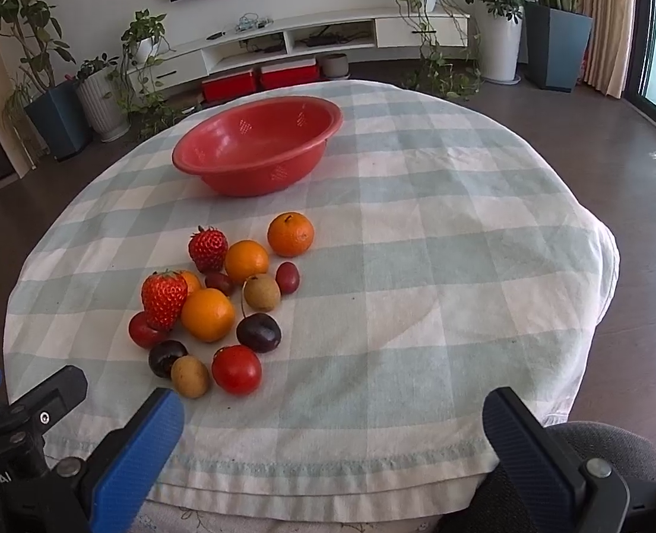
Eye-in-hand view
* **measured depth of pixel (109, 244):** 14.6 inches.
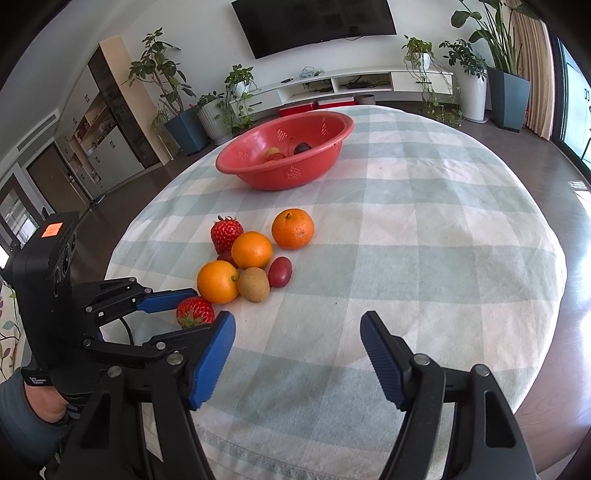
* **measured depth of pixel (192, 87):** 71.2 inches.
